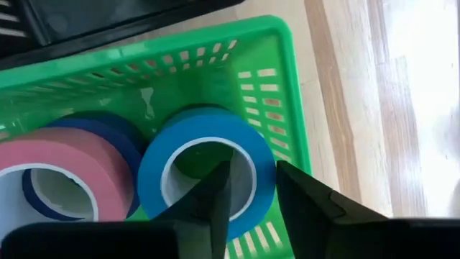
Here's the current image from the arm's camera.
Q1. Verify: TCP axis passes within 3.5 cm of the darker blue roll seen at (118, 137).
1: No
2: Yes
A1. 1

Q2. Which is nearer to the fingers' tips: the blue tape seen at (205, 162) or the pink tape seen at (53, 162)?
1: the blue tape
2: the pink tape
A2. 1

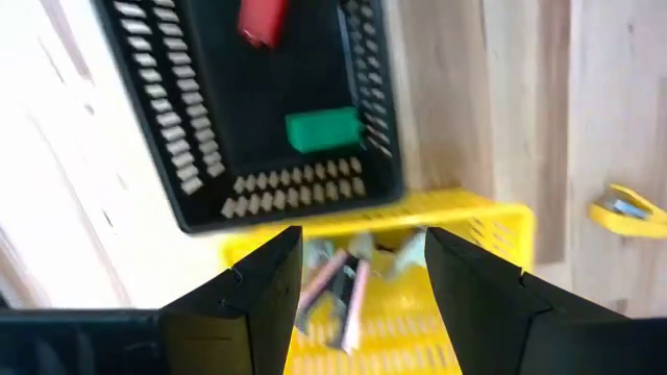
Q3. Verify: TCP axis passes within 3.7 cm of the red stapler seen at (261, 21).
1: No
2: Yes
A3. 1

